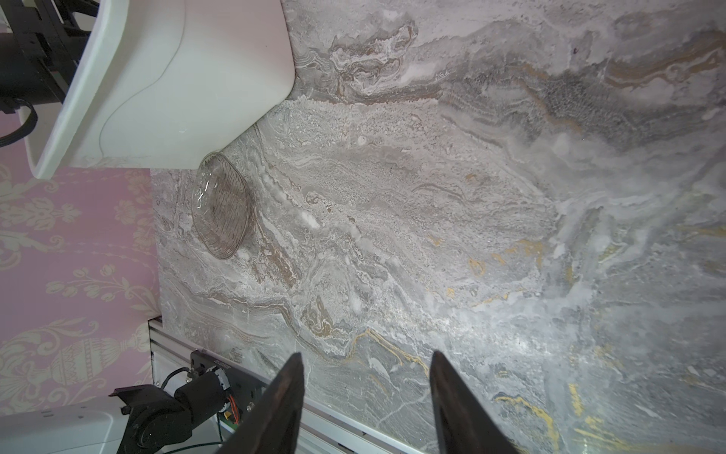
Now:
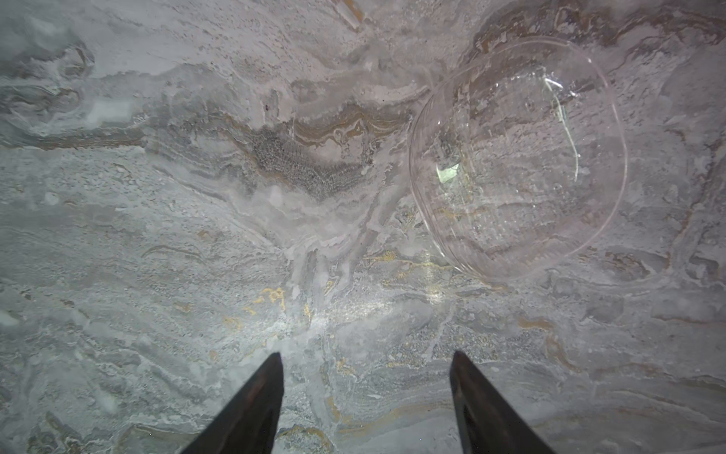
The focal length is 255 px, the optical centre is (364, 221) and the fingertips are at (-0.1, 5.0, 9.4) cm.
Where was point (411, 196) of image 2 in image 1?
out of view
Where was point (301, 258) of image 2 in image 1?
[577, 215]
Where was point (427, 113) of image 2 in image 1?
out of view
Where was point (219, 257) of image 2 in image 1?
[480, 200]
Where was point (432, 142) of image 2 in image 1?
out of view
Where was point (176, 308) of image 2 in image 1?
[428, 240]
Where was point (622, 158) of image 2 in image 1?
out of view
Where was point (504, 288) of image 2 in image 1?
out of view
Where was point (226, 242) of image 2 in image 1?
[491, 187]
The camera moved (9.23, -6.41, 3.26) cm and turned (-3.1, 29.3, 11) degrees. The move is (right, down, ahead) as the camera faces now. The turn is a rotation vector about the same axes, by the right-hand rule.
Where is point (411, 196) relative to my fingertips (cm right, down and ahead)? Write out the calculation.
Same point in image 1: out of view, so can't triangulate
Estimated depth: about 19.9 cm
Right of the camera: about 3.6 cm
Down from the camera: about -1.8 cm
From the fingertips = (right, down, depth) - fingertips = (3.6, -1.8, 19.9) - (-0.1, 5.0, 9.4) = (3.7, -6.8, 10.5) cm
Would the fingertips close on that exact spot? no
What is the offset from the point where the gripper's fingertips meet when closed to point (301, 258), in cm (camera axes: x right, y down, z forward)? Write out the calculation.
Same point in image 1: (577, 215)
Lens distortion: small
With the camera's turn undone = (577, 215) rotated by (3.1, -29.3, -11) degrees = (408, 183)
Parallax in x = 408 - 301 = 107 px
Pixels from centre = 408 - 364 = 44 px
Depth = (focal length * move right - pixels from centre * move ahead) / parallax = (255 * 9.23 - 44 * 3.26) / 107 = (2353.65 - 143.44) / 107 = 2210.21 / 107 = 20.7 cm
Right of the camera = (x - centre x) * depth / focal length = (301 - 364) * 20.7 / 255 = -5.1 cm
Down from the camera = (y - centre y) * depth / focal length = (258 - 221) * 20.7 / 255 = 3.0 cm
From the fingertips = (right, down, depth) - fingertips = (-5.1, 3.0, 20.7) - (-0.1, 5.0, 9.4) = (-5.0, -2.0, 11.3) cm
Would the fingertips close on that exact spot? no
